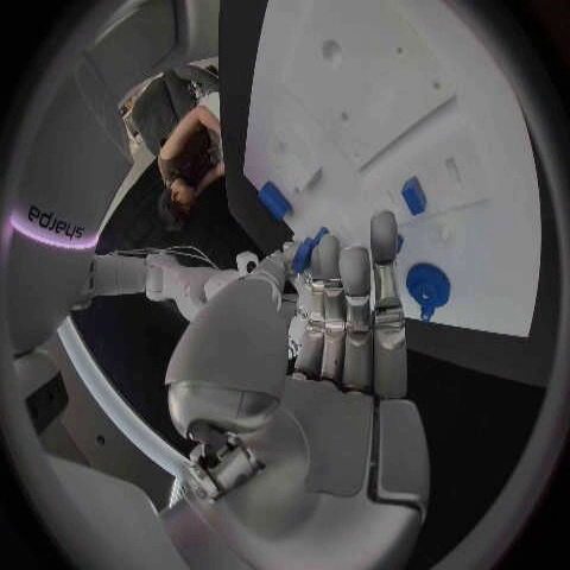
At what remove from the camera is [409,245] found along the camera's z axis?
6.26 inches

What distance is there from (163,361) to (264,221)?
4.216 ft

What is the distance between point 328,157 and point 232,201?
1.493 ft

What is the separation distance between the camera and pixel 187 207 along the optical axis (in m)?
0.81

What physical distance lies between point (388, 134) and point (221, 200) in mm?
1466

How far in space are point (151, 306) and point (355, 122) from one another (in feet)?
4.76

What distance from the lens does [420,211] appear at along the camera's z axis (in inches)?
4.14

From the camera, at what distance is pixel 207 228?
4.098ft

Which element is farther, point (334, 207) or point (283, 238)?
point (283, 238)

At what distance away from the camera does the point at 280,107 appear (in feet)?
0.49

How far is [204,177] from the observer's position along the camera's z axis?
104.1 cm

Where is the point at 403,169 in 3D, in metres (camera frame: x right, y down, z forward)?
(0.103, -0.083, 0.107)

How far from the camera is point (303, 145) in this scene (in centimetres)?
17.2

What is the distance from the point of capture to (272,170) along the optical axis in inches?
10.02

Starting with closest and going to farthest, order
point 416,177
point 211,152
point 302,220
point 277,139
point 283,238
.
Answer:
point 416,177 < point 277,139 < point 302,220 < point 283,238 < point 211,152

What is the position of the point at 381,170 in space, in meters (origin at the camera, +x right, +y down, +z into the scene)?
(0.093, -0.091, 0.127)

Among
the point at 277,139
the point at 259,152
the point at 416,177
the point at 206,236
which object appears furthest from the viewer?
the point at 206,236

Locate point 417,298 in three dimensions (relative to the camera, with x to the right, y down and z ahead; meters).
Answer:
(0.177, 0.015, 0.176)

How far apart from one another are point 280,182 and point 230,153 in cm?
15.4

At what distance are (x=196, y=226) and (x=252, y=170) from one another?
1.17 meters

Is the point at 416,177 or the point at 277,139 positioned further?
the point at 277,139

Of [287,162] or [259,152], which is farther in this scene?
[259,152]

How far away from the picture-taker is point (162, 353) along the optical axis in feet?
3.35
